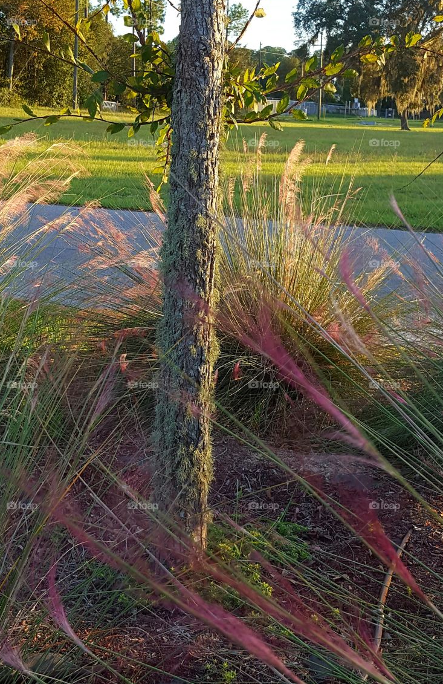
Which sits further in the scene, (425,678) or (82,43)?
(82,43)

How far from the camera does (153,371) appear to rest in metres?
3.21

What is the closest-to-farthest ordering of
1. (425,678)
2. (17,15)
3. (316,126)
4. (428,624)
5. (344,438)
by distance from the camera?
(344,438)
(425,678)
(428,624)
(17,15)
(316,126)

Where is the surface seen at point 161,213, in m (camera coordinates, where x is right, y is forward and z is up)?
(-0.33, 3.83, 0.71)

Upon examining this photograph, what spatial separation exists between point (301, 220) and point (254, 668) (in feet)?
4.36

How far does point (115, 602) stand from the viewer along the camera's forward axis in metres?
2.08

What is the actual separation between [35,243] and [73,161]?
0.49 meters

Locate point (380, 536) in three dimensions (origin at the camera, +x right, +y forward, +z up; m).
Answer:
(0.15, 0.68, -0.19)

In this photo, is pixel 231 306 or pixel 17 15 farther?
pixel 17 15

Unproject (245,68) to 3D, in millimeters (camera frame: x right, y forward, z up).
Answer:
(95, 2822, 1106)

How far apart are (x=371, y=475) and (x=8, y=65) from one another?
37725mm

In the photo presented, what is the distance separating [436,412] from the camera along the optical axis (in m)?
2.93

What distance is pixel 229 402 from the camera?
3353 millimetres

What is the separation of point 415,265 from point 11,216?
239 cm

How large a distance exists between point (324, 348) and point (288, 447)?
56cm

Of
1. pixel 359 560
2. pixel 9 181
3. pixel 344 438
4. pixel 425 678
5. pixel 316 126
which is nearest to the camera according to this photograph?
pixel 344 438

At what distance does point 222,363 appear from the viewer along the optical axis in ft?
11.4

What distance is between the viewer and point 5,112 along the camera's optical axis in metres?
24.4

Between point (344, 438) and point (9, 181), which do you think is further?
point (9, 181)

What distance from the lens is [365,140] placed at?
26281mm

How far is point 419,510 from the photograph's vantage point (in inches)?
107

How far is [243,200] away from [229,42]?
52.8 inches

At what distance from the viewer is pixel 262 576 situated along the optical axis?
7.27 feet
